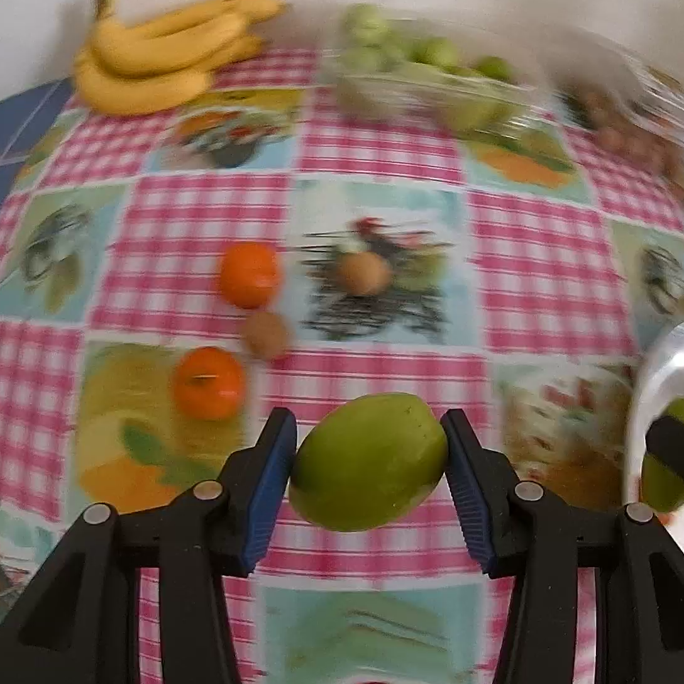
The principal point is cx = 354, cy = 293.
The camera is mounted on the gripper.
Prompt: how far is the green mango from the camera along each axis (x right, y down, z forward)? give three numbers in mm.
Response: (2, 38, 96)

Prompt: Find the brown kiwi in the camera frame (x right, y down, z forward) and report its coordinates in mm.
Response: (-49, 10, 190)

